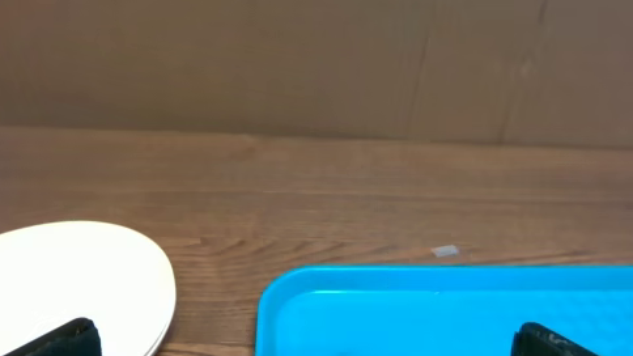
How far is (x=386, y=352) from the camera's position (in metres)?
0.29

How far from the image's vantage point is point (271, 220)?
0.43m

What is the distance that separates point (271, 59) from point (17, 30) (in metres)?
0.34

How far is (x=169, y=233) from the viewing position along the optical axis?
398 mm

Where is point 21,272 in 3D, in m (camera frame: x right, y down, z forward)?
(-0.228, 0.073, 0.318)

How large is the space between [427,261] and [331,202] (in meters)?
0.12

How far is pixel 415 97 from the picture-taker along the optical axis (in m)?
0.60

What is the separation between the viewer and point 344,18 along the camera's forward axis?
545mm

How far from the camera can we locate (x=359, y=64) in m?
0.58

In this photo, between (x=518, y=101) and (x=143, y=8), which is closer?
(x=143, y=8)

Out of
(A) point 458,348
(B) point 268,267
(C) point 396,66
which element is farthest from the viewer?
(C) point 396,66

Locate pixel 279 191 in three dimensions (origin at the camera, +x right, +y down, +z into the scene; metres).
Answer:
(-0.042, 0.016, 0.477)

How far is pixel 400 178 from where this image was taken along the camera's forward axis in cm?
52.5

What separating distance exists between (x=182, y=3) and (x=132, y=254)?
347 mm

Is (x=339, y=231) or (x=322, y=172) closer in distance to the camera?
(x=339, y=231)

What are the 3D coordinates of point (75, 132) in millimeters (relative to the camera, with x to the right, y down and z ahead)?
(-336, -63, 582)

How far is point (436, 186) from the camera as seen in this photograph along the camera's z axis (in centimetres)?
51.4

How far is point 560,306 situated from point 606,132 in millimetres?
418

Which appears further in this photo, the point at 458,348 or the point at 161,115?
the point at 161,115

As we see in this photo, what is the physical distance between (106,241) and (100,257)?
1.3 cm

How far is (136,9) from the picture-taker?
536mm

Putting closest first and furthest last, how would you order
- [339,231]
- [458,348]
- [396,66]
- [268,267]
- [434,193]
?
1. [458,348]
2. [268,267]
3. [339,231]
4. [434,193]
5. [396,66]

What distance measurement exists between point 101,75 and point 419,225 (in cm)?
46.8
